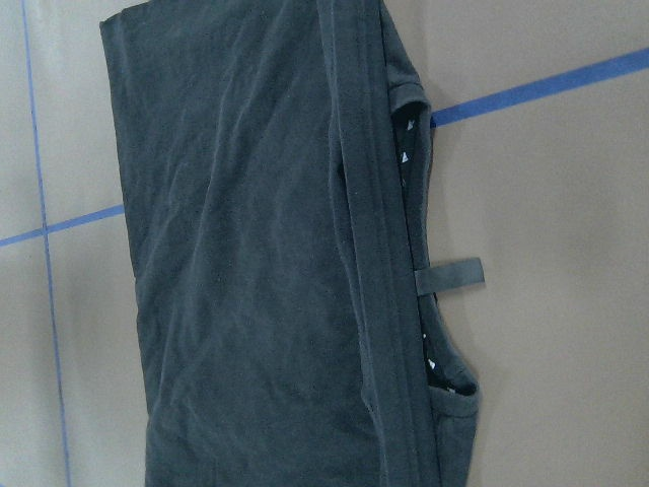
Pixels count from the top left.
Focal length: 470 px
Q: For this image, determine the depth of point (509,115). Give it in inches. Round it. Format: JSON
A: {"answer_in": 11}
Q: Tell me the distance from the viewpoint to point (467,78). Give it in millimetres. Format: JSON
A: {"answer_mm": 281}
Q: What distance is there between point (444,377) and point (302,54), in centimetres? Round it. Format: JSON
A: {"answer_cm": 25}
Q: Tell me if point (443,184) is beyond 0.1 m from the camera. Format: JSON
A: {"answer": true}
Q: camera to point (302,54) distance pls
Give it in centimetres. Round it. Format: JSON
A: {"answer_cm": 35}
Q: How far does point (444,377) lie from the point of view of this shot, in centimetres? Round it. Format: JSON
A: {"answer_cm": 29}
